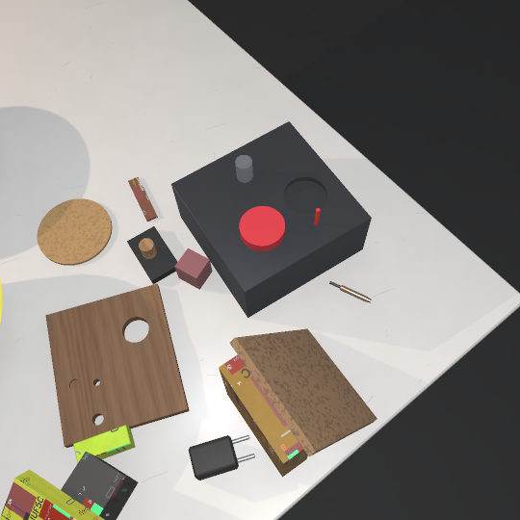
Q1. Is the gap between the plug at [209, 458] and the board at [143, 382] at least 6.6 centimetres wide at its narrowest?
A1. no

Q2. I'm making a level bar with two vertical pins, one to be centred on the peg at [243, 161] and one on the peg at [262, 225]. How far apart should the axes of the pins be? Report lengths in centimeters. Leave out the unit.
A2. 7.6

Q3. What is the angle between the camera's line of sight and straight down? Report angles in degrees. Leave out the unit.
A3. 27

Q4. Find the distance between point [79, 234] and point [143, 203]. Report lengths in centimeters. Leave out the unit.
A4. 8.8

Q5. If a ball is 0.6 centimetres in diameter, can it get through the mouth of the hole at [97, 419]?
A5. yes

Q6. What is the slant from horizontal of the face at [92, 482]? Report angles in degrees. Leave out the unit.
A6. 0

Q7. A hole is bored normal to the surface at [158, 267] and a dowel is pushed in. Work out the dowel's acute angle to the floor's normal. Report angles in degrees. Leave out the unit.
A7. 0

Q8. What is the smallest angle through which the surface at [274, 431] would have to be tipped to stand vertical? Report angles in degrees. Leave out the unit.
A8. 90

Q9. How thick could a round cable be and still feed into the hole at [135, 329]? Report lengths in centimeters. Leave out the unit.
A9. 3.1

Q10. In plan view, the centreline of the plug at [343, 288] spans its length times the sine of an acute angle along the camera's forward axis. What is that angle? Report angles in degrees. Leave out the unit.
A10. 28

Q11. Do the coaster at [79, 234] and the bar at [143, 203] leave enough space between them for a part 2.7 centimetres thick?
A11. yes

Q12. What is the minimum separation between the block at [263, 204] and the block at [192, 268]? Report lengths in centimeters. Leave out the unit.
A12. 0.4

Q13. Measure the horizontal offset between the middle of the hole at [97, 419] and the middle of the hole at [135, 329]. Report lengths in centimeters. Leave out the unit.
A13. 10.5

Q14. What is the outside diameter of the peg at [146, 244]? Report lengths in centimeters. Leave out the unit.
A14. 1.8

